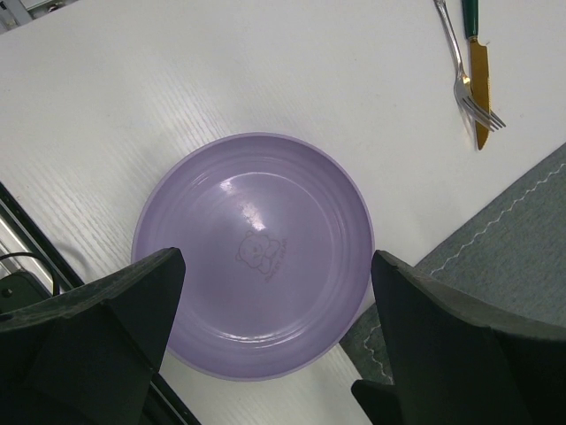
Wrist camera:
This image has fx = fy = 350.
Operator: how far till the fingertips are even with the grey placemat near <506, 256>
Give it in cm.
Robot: 13.3 cm
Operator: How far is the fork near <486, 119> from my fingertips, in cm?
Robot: 32.4 cm
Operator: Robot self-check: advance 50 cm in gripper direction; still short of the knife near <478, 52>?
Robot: nope
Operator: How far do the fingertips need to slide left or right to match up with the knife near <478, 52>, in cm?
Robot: right: 20.0 cm
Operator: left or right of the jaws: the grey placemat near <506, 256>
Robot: right
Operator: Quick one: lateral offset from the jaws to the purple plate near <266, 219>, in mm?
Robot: left: 14 mm
